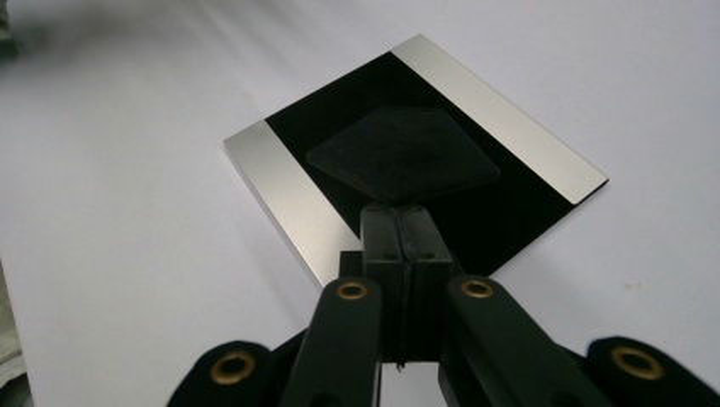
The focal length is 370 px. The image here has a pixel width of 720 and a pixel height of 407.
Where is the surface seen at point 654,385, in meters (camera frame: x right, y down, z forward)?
(0.040, 0.025, 0.050)

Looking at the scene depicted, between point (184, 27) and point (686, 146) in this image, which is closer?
point (686, 146)

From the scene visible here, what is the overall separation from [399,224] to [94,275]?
18.3 cm

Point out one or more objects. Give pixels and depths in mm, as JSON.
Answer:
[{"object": "plate", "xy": [281, 180], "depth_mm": 215}]

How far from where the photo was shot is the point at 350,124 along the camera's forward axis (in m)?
0.230

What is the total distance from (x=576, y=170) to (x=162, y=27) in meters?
0.315

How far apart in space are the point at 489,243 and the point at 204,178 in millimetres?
166

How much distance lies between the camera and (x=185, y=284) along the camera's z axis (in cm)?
18.9

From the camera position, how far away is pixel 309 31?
280 mm

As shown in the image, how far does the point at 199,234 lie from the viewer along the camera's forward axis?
0.664ft

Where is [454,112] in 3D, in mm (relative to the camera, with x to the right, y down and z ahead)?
(60, -57, 232)

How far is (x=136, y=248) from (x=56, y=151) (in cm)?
10.0

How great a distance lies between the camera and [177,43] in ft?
0.921

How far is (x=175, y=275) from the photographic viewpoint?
192 mm

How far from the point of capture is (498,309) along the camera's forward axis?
0.065m

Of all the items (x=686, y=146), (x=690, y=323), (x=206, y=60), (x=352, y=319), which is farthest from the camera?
(x=206, y=60)

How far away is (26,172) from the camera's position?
0.752 feet

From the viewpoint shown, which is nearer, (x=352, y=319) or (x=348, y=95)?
(x=352, y=319)
